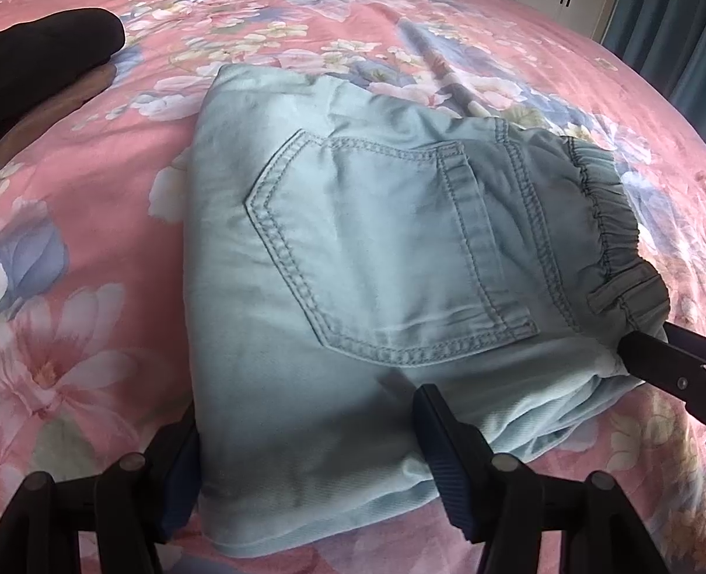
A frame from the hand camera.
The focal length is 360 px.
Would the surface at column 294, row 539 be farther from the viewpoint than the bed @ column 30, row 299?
No.
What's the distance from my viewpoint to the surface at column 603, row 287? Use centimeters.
13.7 cm.
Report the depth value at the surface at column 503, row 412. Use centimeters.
10.3 cm.
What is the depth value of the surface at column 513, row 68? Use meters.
0.345 m.
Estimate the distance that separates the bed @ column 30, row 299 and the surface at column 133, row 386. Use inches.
3.5 in.
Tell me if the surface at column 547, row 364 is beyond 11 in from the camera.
No.
